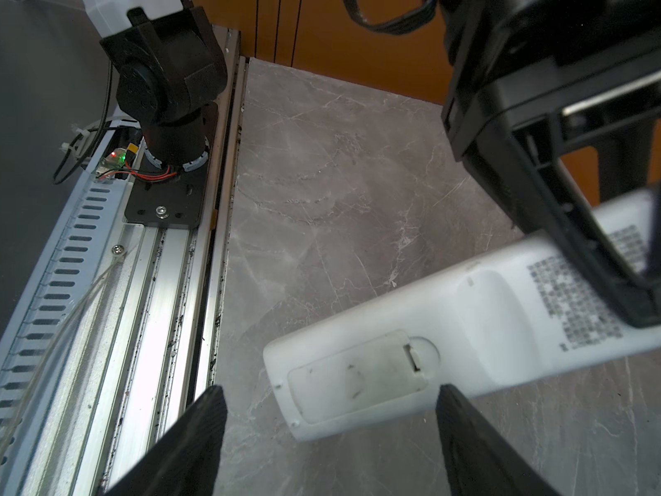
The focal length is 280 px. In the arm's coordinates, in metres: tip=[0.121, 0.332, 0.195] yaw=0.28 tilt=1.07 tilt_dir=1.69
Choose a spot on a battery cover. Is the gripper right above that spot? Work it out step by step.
Battery cover: at (360, 377)
Going straight down, the gripper lands at: (308, 407)
Offset right in the picture ≈ 0.018 m
Offset up in the picture ≈ 0.009 m
Picture right, in the arm's axes = (cos(yaw), sin(yaw)) = (cos(0.28), sin(0.28)) = (0.961, 0.276)
Picture up, in the arm's axes = (-sin(yaw), cos(yaw)) = (-0.276, 0.961)
Move = offset right × picture right + offset up × picture up = 0.018 × (0.961, 0.276) + 0.009 × (-0.276, 0.961) = (0.015, 0.014) m
New position = tip + move = (0.121, 0.332) + (0.015, 0.014) = (0.136, 0.346) m
Length of the move = √(0.015² + 0.014²) = 0.021 m
Lined up (within 0.02 m)? 0.021 ≥ 0.02, so no
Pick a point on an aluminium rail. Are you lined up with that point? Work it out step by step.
Aluminium rail: at (163, 280)
Going straight down, the gripper lands at: (308, 407)
Offset right in the picture ≈ -0.119 m
Offset up in the picture ≈ 0.111 m
Picture right, in the arm's axes = (cos(yaw), sin(yaw)) = (cos(0.28), sin(0.28)) = (0.961, 0.276)
Picture up, in the arm's axes = (-sin(yaw), cos(yaw)) = (-0.276, 0.961)
Move = offset right × picture right + offset up × picture up = -0.119 × (0.961, 0.276) + 0.111 × (-0.276, 0.961) = (-0.145, 0.074) m
New position = tip + move = (0.121, 0.332) + (-0.145, 0.074) = (-0.024, 0.406) m
Length of the move = √((-0.145)² + 0.074²) = 0.163 m
Lined up (within 0.02 m)? 0.163 ≥ 0.02, so no
